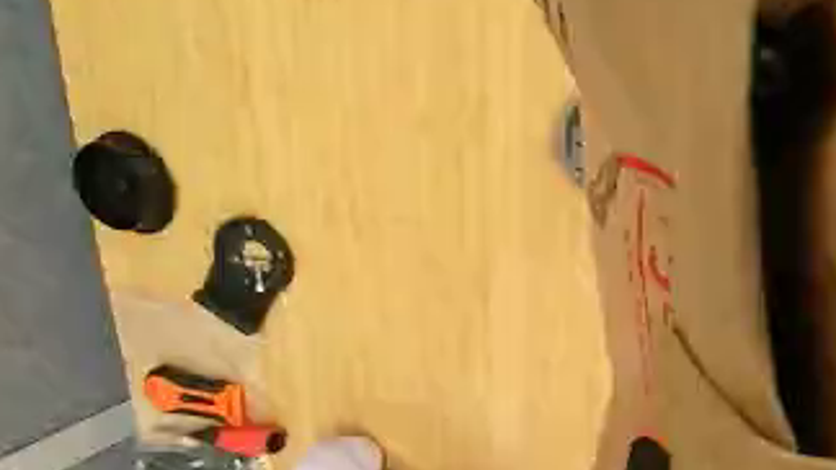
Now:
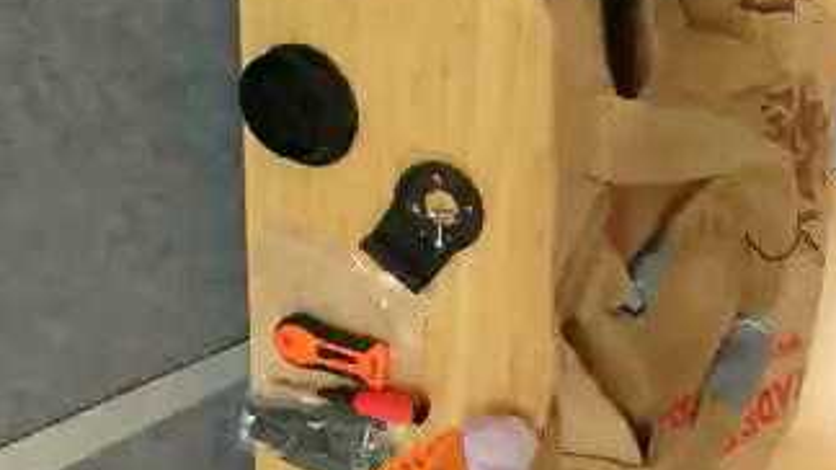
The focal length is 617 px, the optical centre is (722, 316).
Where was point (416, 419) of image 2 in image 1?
[272, 449]
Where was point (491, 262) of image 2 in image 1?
[309, 299]
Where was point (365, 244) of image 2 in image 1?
[197, 297]
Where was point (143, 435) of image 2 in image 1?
out of view
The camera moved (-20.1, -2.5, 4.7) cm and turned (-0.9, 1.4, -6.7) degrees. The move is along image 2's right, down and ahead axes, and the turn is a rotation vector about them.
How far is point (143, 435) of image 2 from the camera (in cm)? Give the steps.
Same point in image 1: out of view, so can't triangulate
Depth ≈ 53.5 cm
